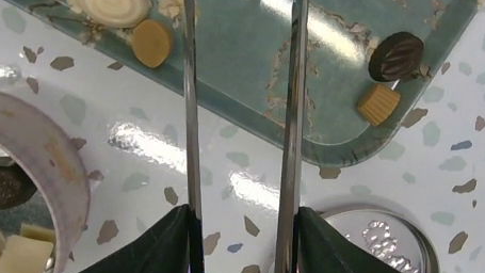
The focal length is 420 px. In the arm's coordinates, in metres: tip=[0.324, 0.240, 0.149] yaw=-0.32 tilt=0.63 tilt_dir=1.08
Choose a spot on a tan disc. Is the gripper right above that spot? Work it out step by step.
Tan disc: pixel (152, 43)
Going straight down, the gripper lands at: (220, 141)
Error right in the picture ≈ -0.038 m
Error up in the picture ≈ 0.063 m
Picture right, in the arm's axes = (cos(yaw), sin(yaw)) = (cos(-0.32), sin(-0.32)) = (0.949, -0.315)
Picture up, in the arm's axes = (-sin(yaw), cos(yaw)) = (0.315, 0.949)
Move = error right × picture right + error up × picture up = -0.038 × (0.949, -0.315) + 0.063 × (0.315, 0.949) = (-0.016, 0.072) m
Target = tip + move = (0.324, 0.240) + (-0.016, 0.072) = (0.308, 0.312) m
Distance to move = √((-0.016)² + 0.072²) = 0.074 m
Lined up (within 0.02 m)? 0.074 ≥ 0.02, so no
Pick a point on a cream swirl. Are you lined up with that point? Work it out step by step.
Cream swirl: pixel (114, 2)
Going straight down, the gripper lands at: (220, 141)
Error right in the picture ≈ -0.058 m
Error up in the picture ≈ 0.085 m
Picture right, in the arm's axes = (cos(yaw), sin(yaw)) = (cos(-0.32), sin(-0.32)) = (0.949, -0.315)
Picture up, in the arm's axes = (-sin(yaw), cos(yaw)) = (0.315, 0.949)
Move = error right × picture right + error up × picture up = -0.058 × (0.949, -0.315) + 0.085 × (0.315, 0.949) = (-0.028, 0.099) m
Target = tip + move = (0.324, 0.240) + (-0.028, 0.099) = (0.296, 0.339) m
Distance to move = √((-0.028)² + 0.099²) = 0.103 m
Lined up (within 0.02 m)? 0.103 ≥ 0.02, so no
